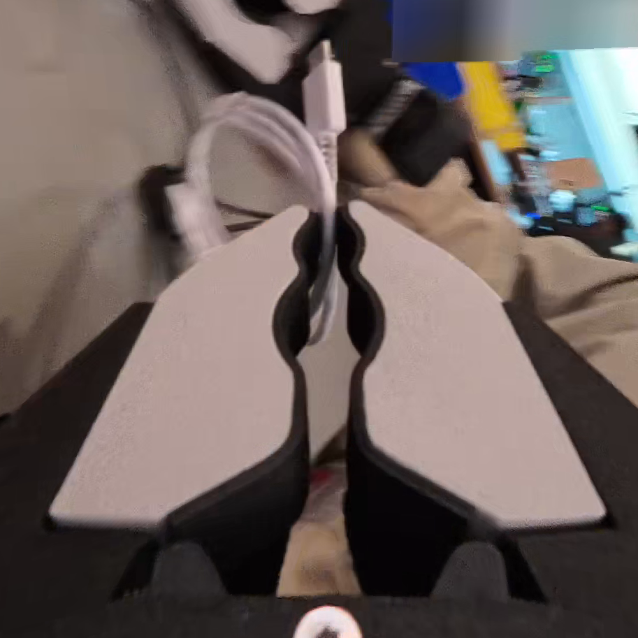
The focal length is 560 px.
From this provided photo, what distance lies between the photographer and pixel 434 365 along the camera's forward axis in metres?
0.084

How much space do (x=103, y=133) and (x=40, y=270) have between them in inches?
2.70

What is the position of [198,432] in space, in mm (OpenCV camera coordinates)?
(-15, 14, 75)

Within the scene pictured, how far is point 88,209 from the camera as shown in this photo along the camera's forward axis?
0.639 feet

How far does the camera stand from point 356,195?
421 mm

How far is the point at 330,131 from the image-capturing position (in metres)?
0.145

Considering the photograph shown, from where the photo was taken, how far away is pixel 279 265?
10.4 centimetres

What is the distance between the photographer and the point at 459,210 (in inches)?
18.18

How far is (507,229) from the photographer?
50.4cm

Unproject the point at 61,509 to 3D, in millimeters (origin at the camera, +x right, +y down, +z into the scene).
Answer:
(-29, 21, 68)

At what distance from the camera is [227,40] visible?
26.8 cm

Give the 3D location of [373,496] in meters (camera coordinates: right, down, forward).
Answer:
(0.007, 0.022, 0.074)

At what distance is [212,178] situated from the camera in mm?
272
